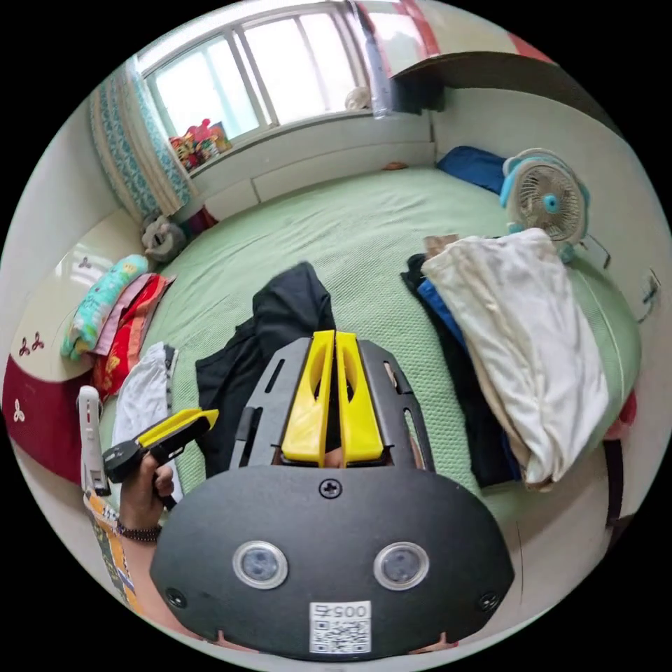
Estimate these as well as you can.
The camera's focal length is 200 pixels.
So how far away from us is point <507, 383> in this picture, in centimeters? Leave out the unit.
16
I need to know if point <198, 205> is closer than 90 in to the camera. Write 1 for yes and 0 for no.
1
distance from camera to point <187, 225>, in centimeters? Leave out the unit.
111
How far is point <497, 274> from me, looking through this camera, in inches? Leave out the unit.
8
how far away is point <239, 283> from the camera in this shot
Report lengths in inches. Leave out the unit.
22
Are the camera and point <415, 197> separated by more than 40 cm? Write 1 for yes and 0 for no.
1
